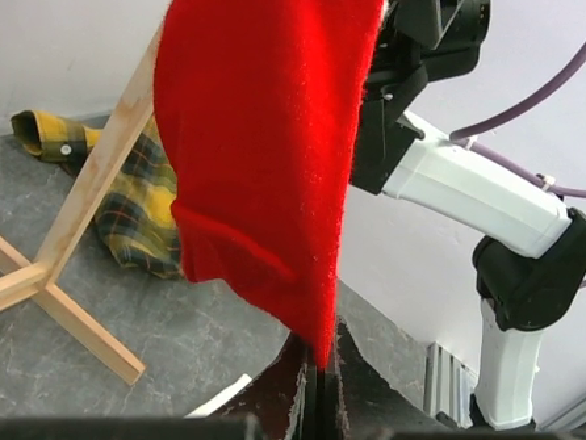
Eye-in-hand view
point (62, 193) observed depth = 67.3 centimetres
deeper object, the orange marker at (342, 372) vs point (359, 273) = not in the image
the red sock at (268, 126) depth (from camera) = 11.6 centimetres
